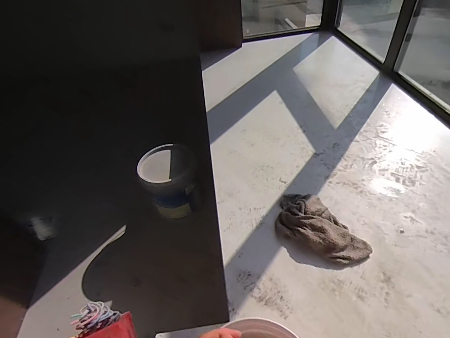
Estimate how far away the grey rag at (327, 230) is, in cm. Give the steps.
Opposite edges: (280, 206), (372, 251)
Real span ≈ 29.1 cm
Span in the image = √((372 − 280)² + (251 − 206)²) = 102 px
Focal length ≈ 270 px
Depth = focal length × real span / span in the image = 270 × 29.1 / 102 = 77.0 cm
